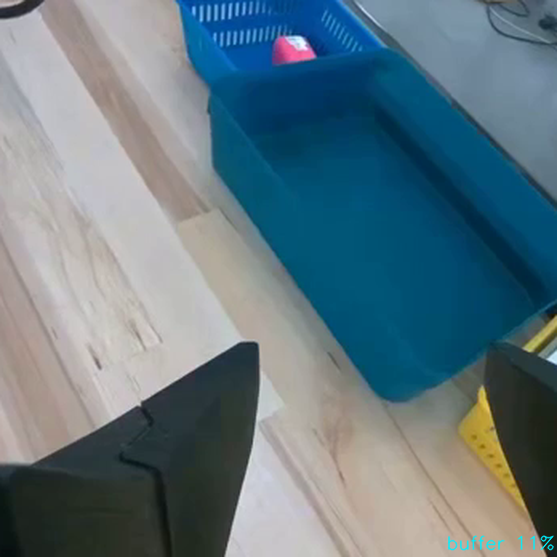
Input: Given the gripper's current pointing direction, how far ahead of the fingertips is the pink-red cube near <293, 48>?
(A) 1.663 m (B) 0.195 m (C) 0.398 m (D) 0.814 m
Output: C
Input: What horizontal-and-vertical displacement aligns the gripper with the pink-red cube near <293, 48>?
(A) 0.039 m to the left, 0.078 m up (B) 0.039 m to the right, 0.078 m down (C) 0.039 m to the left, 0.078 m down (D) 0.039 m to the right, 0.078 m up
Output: A
